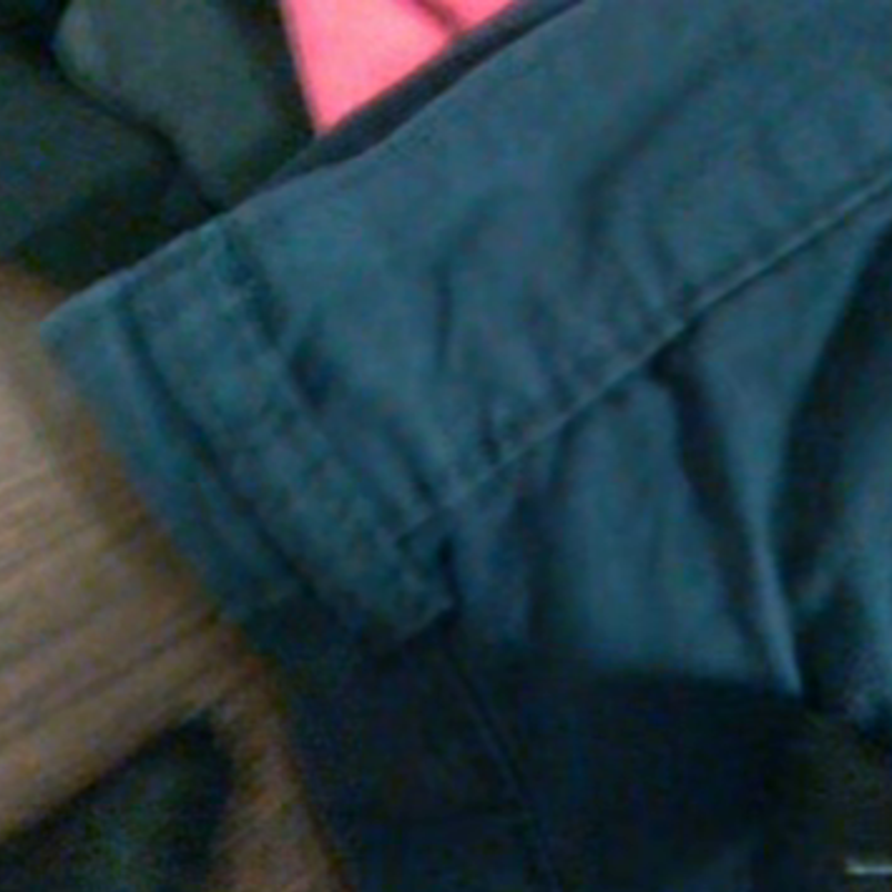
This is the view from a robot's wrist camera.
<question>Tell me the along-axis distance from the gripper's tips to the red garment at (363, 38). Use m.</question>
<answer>0.046 m.</answer>
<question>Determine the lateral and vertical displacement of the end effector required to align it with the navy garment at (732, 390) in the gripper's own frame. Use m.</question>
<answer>Right: 0.025 m, up: 0.038 m.</answer>
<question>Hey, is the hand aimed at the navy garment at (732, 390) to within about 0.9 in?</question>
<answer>No.</answer>
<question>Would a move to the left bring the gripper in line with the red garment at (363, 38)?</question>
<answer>Yes.</answer>
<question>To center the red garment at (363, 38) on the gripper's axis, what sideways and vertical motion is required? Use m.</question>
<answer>Left: 0.020 m, up: 0.076 m.</answer>
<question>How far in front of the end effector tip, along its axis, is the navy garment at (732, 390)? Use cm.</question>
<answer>1.6 cm.</answer>
